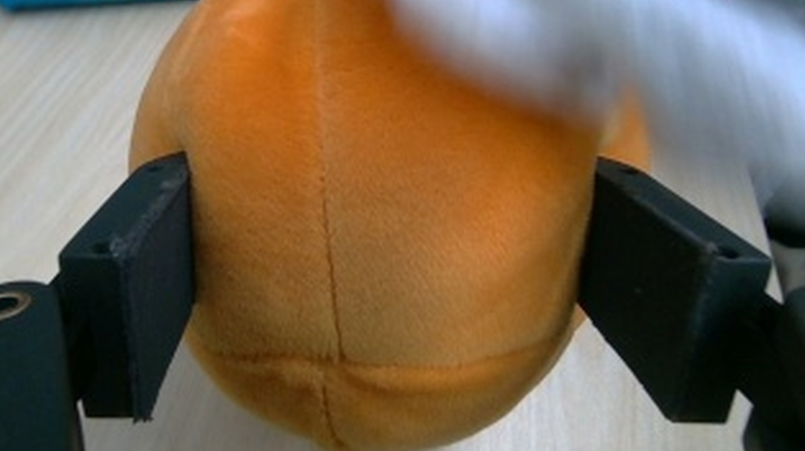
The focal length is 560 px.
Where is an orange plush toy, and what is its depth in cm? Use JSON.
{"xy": [390, 188], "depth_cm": 7.4}
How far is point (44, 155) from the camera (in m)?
0.220
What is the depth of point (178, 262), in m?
0.080
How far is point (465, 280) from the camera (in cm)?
7.3
